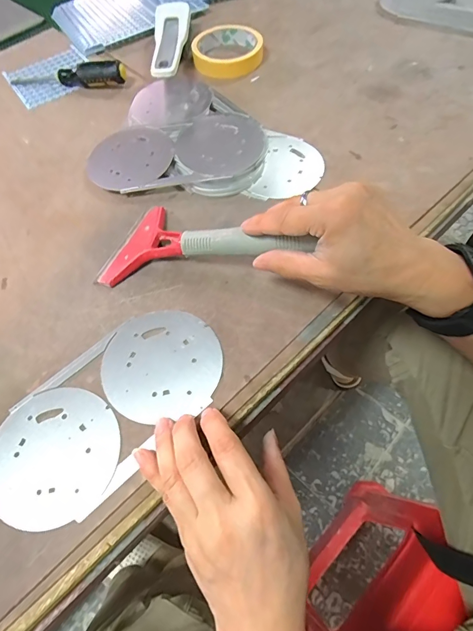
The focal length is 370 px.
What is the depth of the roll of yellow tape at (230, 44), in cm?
48.7
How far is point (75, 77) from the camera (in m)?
0.467
